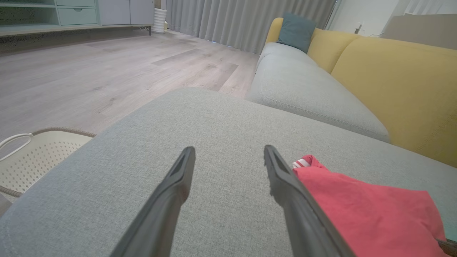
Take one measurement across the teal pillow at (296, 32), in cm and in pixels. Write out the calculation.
True size ≈ 43.8 cm
Endpoints: (281, 27), (310, 37)
Apparent size = sqrt((310 - 281)^2 + (37 - 27)^2) = 31 px
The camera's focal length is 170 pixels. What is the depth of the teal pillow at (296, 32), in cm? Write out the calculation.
Distance from the camera = focal length * true size / apparent size = 170 * 43.8 / 31 = 240.2 cm
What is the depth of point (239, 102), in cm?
47.6
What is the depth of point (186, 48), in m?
2.520
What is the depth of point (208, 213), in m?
0.201
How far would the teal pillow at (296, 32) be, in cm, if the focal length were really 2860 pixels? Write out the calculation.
Distance from the camera = focal length * true size / apparent size = 2860 * 43.8 / 31 = 4040.9 cm
